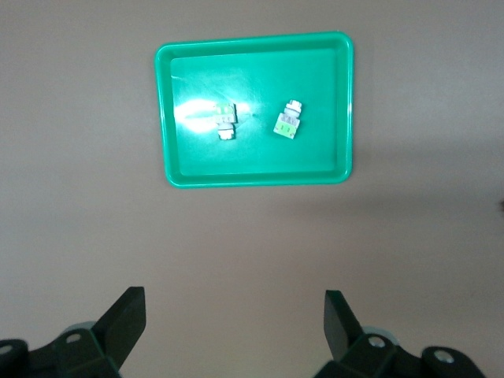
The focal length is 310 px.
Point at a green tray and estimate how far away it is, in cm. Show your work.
Pixel: (254, 74)
Opposite edges: (160, 119), (351, 106)
Size in pixels = sqrt((351 - 160)^2 + (119 - 106)^2) = 191 px
True size: about 33.4 cm
Distance from the camera = focal length * true size / size in pixels = 310 * 33.4 / 191 = 54.2 cm
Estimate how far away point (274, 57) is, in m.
0.533
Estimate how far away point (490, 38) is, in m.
0.505
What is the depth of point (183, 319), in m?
0.651
